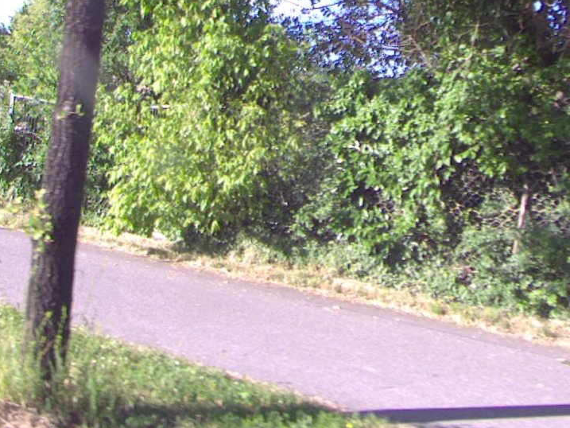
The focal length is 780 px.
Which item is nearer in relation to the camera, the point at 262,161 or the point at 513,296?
the point at 513,296

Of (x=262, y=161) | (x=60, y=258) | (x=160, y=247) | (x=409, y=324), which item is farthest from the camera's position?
(x=160, y=247)

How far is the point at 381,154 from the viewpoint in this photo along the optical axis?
836cm

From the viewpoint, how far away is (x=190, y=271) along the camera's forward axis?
27.5ft

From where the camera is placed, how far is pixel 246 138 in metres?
9.02

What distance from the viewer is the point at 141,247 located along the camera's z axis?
9394mm

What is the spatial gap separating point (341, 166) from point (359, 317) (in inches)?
94.9

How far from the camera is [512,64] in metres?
8.55

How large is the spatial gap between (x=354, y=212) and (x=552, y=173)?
6.59 feet

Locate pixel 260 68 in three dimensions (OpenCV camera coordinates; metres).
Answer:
(-0.28, -1.57, 8.74)

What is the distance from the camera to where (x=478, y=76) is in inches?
307

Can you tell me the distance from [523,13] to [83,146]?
5976 millimetres

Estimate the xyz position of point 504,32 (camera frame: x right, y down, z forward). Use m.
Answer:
(2.25, -1.80, 8.06)

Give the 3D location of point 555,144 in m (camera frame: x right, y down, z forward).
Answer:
(2.72, -0.68, 7.99)

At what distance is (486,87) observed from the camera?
789cm

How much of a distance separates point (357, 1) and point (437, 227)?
322 centimetres

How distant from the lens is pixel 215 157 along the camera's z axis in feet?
28.9

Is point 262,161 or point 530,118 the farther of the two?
point 262,161

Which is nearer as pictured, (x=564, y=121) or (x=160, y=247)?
(x=564, y=121)

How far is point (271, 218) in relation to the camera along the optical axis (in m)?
8.93

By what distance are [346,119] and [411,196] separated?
3.63 feet

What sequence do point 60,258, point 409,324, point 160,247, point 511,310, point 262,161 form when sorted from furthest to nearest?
point 160,247 → point 262,161 → point 511,310 → point 409,324 → point 60,258

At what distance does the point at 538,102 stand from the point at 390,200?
5.78ft
